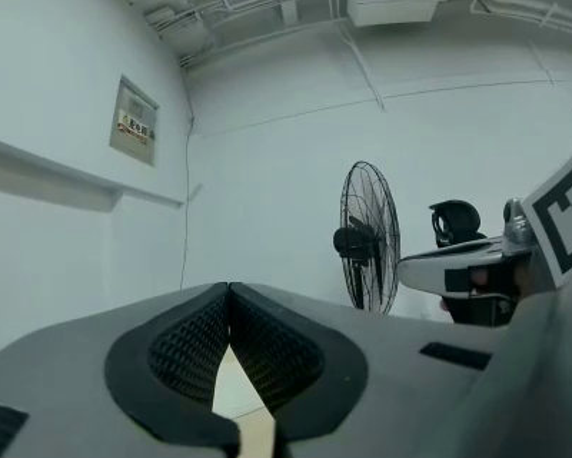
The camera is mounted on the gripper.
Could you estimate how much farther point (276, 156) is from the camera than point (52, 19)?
1.49 m.
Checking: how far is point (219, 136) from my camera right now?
1.83 m.
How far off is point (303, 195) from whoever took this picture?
1.75 m.
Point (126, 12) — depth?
0.79 m.
